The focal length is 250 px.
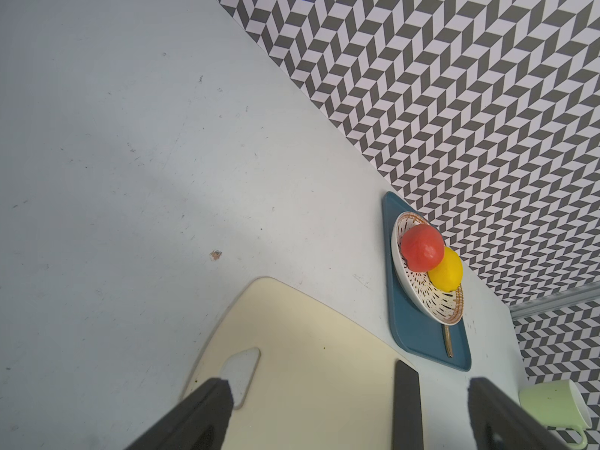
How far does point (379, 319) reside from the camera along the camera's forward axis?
0.378 metres

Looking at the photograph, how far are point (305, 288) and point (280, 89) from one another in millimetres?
374

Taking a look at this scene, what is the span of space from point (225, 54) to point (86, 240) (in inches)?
14.21

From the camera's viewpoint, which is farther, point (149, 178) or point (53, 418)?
point (149, 178)

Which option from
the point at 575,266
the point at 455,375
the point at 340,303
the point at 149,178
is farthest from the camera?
the point at 575,266

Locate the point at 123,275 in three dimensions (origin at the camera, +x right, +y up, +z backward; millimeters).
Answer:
(-137, -37, -209)

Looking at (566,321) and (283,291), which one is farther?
(566,321)

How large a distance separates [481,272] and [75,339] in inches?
34.82

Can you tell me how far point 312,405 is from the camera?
254 mm

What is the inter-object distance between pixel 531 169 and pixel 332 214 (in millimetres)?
451

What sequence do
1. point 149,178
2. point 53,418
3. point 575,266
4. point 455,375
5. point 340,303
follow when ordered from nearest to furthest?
1. point 53,418
2. point 149,178
3. point 340,303
4. point 455,375
5. point 575,266

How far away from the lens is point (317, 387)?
266 mm

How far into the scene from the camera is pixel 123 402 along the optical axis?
178 millimetres

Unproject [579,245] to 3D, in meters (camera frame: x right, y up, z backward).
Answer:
(0.708, -0.048, -0.574)

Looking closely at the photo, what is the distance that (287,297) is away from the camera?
29.3 cm

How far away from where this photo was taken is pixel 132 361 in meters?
0.190

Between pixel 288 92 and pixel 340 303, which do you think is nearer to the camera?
pixel 340 303

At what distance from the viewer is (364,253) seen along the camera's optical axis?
16.90 inches

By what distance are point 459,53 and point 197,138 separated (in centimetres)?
44.7

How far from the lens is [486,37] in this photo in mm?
392

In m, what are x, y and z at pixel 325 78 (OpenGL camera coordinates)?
(0.053, 0.272, -0.505)

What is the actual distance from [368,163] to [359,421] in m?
0.482

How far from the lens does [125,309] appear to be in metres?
0.201
